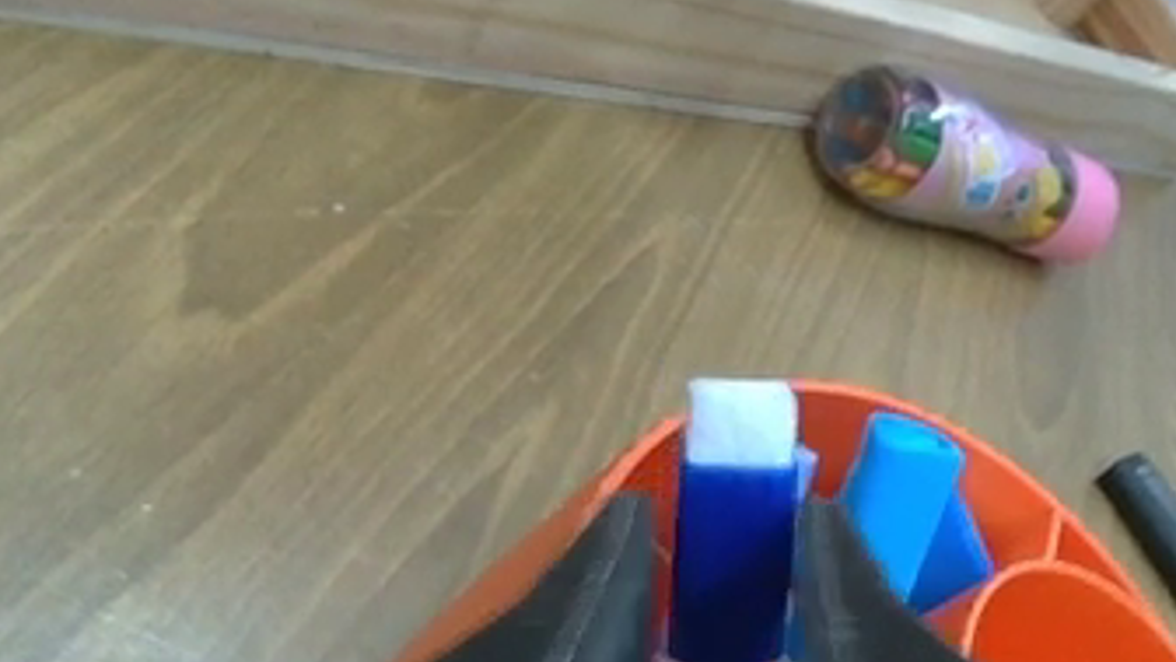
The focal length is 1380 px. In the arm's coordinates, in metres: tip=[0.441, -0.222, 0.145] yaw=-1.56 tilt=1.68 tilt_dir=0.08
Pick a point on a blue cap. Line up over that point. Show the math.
Blue cap: at (736, 513)
Where the gripper would land: (727, 525)
Offset right in the image ≈ -0.001 m
Offset up in the image ≈ -0.001 m
Image right, in the arm's axes = (cos(yaw), sin(yaw)) = (cos(-1.56), sin(-1.56)) = (0.011, -1.000)
Image up, in the arm's axes = (-sin(yaw), cos(yaw)) = (1.000, 0.011)
Move = offset right × image right + offset up × image up = -0.001 × (0.011, -1.000) + (-0.001) × (1.000, 0.011) = (-0.001, 0.001) m
Goal = tip + move = (0.441, -0.222) + (-0.001, 0.001) = (0.440, -0.221) m
Length of the move = √((-0.001)² + 0.001²) = 0.001 m
Lined up before the move (within 0.02 m)? 0.001 < 0.02, so yes
